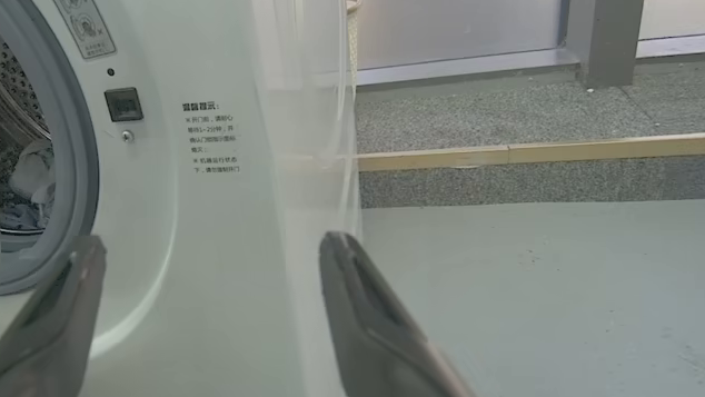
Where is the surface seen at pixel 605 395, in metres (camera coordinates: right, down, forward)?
(0.260, 0.207, 0.666)

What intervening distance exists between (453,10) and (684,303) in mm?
627

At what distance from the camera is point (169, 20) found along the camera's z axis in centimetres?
26.5

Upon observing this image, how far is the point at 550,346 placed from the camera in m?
0.725

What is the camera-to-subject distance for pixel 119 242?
0.363m

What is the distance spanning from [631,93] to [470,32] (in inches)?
11.41

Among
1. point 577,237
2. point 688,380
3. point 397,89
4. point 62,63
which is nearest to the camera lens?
point 62,63

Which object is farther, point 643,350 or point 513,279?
point 513,279

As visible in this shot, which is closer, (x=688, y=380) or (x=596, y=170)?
(x=688, y=380)

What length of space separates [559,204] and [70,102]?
820 millimetres

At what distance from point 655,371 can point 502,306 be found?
0.559 feet

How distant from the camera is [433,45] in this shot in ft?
3.755

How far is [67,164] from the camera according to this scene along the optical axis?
0.328 meters

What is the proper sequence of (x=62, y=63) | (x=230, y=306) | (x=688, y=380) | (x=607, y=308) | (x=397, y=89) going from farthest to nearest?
(x=397, y=89)
(x=607, y=308)
(x=688, y=380)
(x=230, y=306)
(x=62, y=63)

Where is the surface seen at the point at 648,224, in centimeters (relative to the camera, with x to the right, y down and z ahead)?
(41.5, 3.4, 90.8)

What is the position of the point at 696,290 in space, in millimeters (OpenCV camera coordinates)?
(414, 112, 790)

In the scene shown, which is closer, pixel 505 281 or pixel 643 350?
pixel 643 350

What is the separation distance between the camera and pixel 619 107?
3.262ft

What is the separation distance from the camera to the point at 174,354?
398mm

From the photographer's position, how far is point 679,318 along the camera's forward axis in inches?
29.53

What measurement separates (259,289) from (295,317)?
32 mm

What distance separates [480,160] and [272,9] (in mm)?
680

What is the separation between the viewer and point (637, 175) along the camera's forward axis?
0.935 meters
